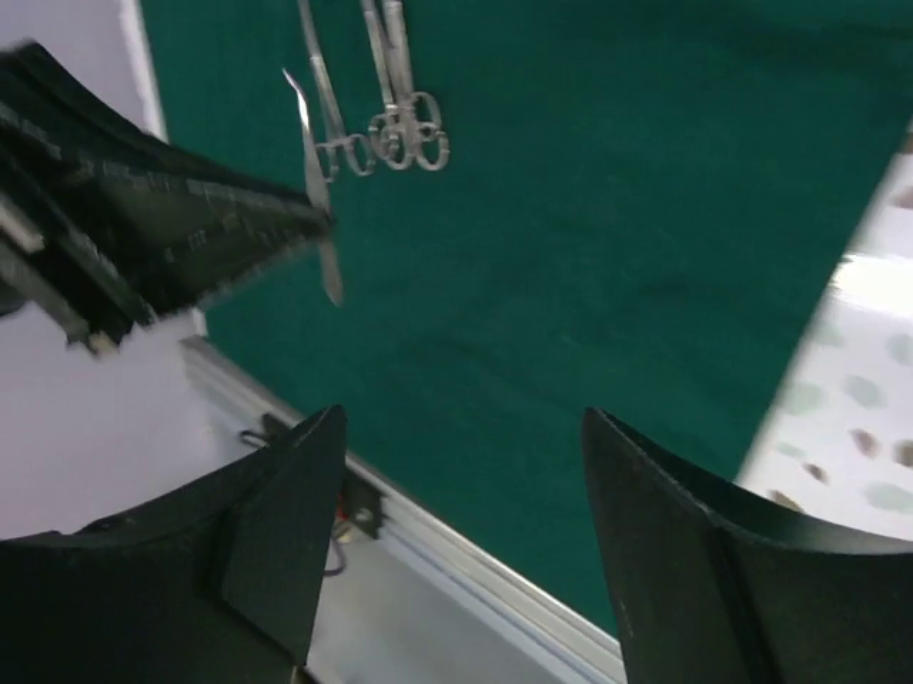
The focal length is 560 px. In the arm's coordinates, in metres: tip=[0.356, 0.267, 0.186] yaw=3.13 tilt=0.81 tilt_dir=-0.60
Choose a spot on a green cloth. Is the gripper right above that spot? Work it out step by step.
Green cloth: at (625, 241)
Where the gripper would land: (704, 267)
Error right in the image ≈ -0.040 m
Error up in the image ≈ 0.005 m
Image right, in the arm's axes = (cos(yaw), sin(yaw)) = (cos(3.13), sin(3.13)) = (-1.000, 0.012)
Image up, in the arm's axes = (-sin(yaw), cos(yaw)) = (-0.012, -1.000)
Move = error right × image right + error up × image up = -0.040 × (-1.000, 0.012) + 0.005 × (-0.012, -1.000) = (0.040, -0.005) m
Goal = tip + move = (0.356, 0.267) + (0.040, -0.005) = (0.396, 0.262) m
Distance to move = √(0.040² + (-0.005)²) = 0.040 m
Lined up (within 0.02 m)? 0.040 ≥ 0.02, so no
